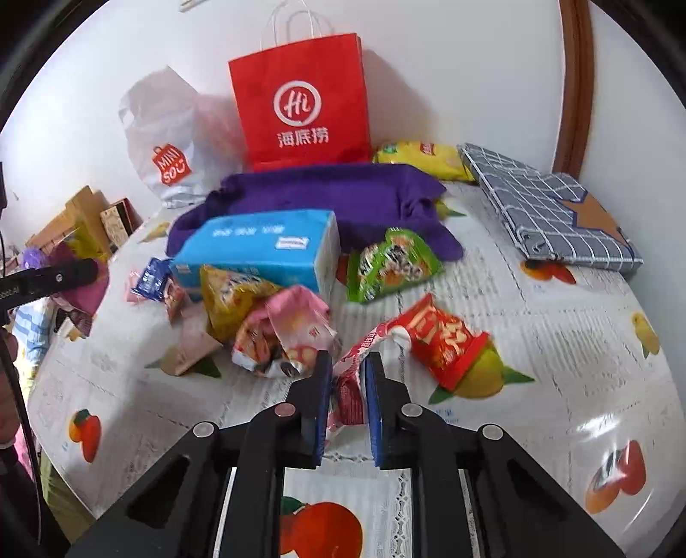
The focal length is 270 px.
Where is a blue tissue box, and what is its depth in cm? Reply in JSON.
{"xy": [262, 249], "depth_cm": 20.8}
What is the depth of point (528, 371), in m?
0.165
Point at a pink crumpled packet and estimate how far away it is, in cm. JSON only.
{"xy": [287, 331], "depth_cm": 16.2}
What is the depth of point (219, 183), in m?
0.451
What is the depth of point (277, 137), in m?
0.404
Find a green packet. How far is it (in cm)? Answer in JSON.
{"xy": [390, 264], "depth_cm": 21.7}
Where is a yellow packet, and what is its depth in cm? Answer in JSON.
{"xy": [232, 296], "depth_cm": 16.0}
